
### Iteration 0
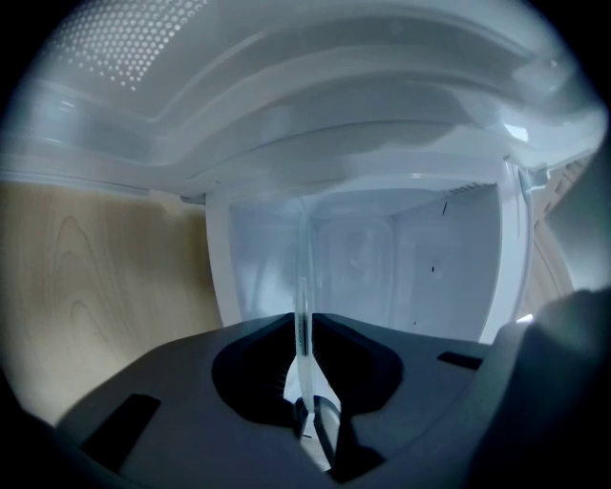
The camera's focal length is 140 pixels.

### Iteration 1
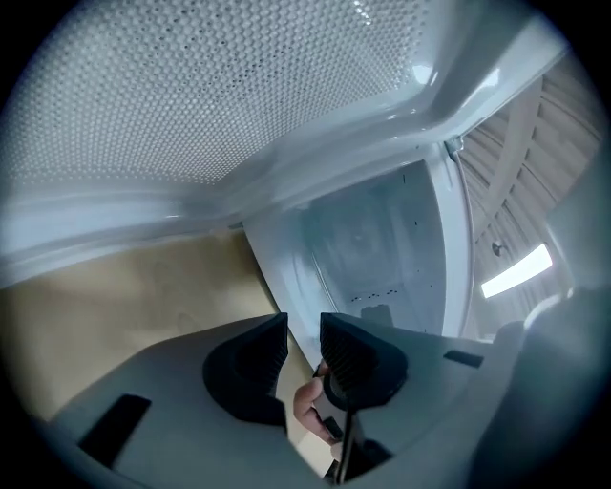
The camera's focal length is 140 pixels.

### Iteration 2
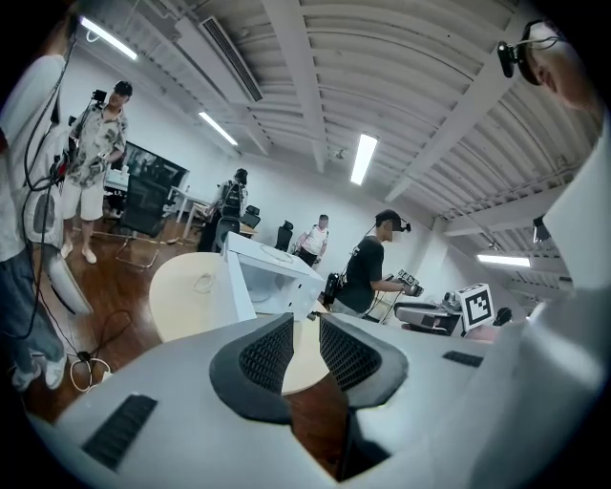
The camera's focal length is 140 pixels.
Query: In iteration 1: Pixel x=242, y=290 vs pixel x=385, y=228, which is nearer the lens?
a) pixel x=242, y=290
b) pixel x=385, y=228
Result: a) pixel x=242, y=290
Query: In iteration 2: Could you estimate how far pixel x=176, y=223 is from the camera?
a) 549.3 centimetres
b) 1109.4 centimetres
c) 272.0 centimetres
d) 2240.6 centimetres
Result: c) 272.0 centimetres
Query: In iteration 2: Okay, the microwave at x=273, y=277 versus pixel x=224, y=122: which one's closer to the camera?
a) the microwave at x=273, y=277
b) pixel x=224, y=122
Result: a) the microwave at x=273, y=277
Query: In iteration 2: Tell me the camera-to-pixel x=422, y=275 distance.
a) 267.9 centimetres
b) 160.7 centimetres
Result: a) 267.9 centimetres
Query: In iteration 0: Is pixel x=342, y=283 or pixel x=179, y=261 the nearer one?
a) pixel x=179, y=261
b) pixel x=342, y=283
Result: a) pixel x=179, y=261
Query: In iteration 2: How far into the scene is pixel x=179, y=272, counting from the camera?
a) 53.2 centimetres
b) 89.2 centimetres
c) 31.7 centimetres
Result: a) 53.2 centimetres
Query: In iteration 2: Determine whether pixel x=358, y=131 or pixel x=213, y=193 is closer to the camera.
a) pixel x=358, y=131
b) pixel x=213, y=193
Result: a) pixel x=358, y=131
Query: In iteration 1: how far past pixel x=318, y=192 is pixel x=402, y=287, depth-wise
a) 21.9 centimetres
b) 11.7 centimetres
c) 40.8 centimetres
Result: a) 21.9 centimetres
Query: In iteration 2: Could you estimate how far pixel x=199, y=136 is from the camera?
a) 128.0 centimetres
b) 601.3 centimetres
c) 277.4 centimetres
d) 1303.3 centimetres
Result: c) 277.4 centimetres
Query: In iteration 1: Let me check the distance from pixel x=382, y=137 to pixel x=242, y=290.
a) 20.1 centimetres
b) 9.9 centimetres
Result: a) 20.1 centimetres
